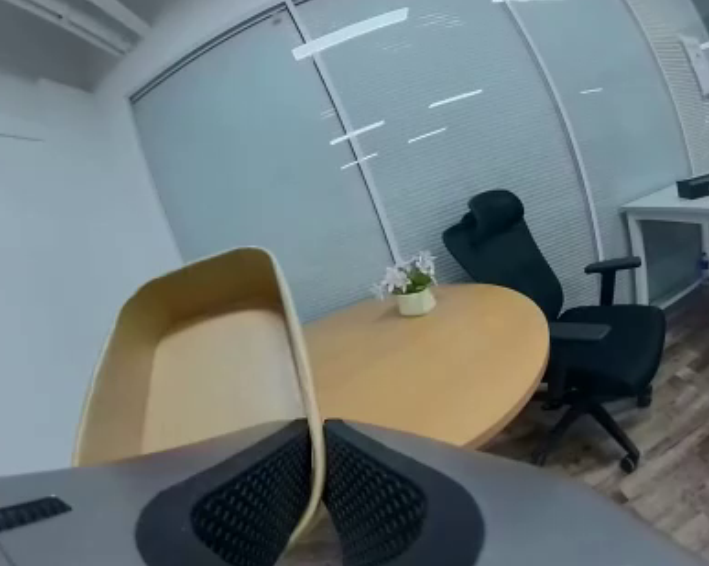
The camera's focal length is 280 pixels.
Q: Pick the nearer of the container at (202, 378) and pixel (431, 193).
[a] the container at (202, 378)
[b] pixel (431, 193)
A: [a]
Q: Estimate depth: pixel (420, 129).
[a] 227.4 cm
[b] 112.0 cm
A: [b]
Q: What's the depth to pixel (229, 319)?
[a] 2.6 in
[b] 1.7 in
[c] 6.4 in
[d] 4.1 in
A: [c]
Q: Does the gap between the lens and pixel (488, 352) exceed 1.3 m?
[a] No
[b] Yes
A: [a]
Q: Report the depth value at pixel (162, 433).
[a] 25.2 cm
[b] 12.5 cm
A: [b]
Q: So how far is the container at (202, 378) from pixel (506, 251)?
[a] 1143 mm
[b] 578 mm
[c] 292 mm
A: [a]
